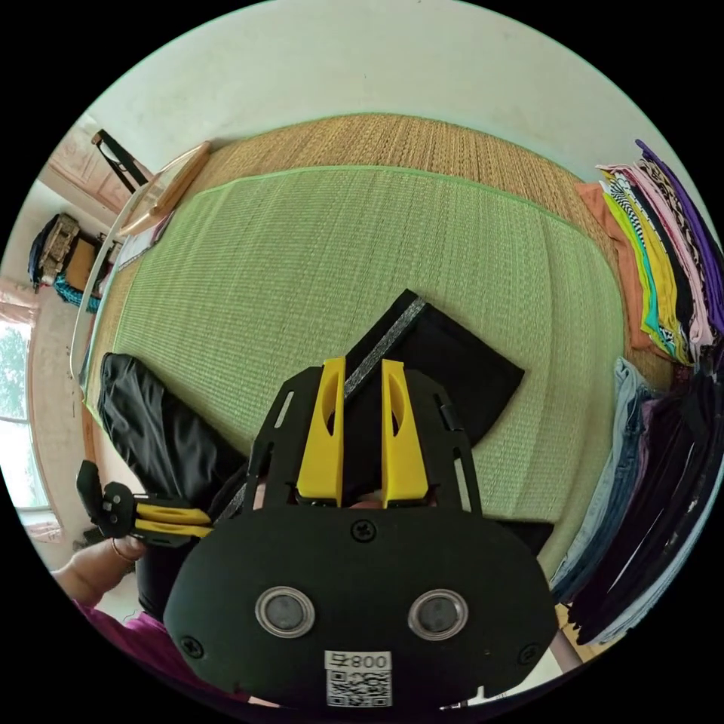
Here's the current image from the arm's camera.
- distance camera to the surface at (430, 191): 26.6 cm
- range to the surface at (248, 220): 30.3 cm
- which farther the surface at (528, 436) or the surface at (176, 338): the surface at (176, 338)
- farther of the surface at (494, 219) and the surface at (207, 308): the surface at (207, 308)
